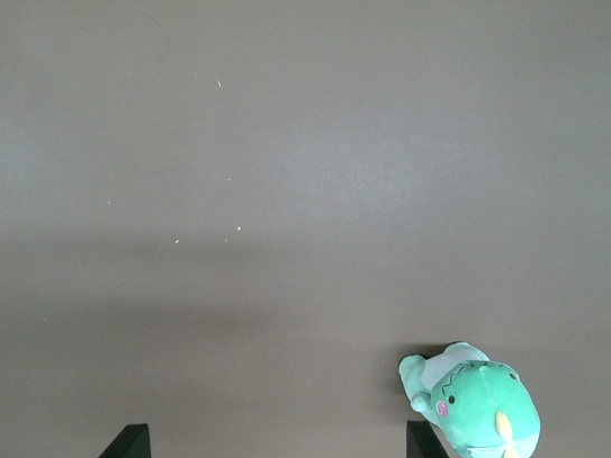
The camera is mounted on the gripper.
<question>distance from camera to the plush toy?</question>
<answer>42.7 cm</answer>
<question>I need the length of the plush toy.</question>
<answer>15.5 cm</answer>
<question>Width across the plush toy, please.</question>
<answer>9.6 cm</answer>
